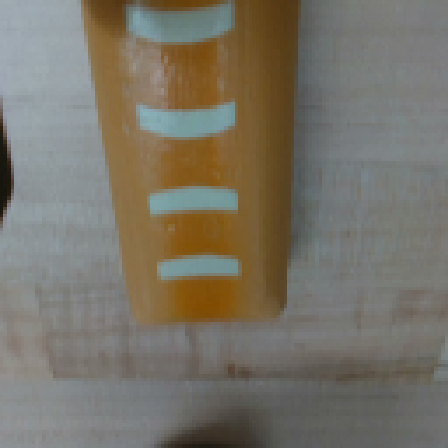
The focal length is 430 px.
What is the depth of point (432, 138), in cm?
11.6
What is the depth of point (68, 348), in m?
0.146
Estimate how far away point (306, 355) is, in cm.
14.9
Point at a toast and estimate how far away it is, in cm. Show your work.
Location: (201, 159)
Edges: (110, 161), (292, 161)
Size in pixels = 292 - 110 = 182 px
Physical size ≈ 4.1 cm
Depth = focal length * physical size / size in pixels = 430 * 4.1 / 182 = 9.7 cm
